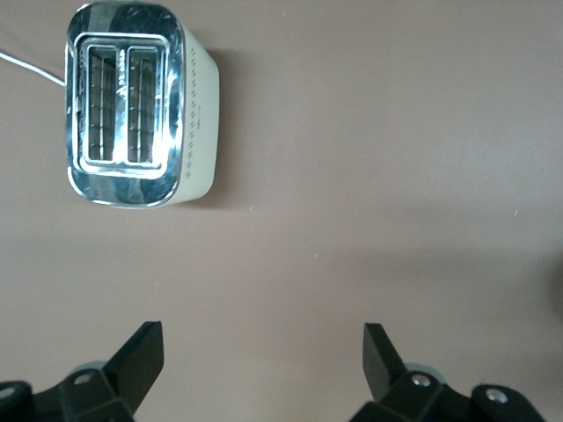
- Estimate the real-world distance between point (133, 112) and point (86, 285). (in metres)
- 0.371 m
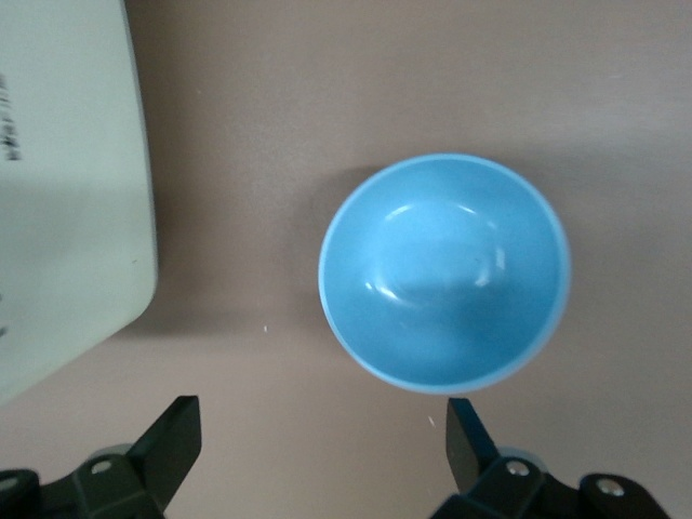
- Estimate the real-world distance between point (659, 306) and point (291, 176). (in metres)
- 0.258 m
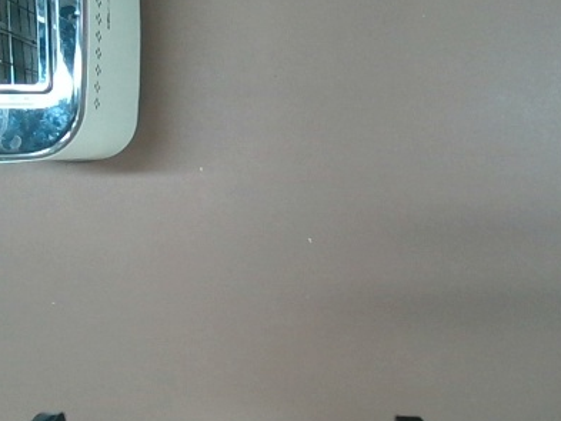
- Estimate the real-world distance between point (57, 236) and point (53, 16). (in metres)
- 0.263 m
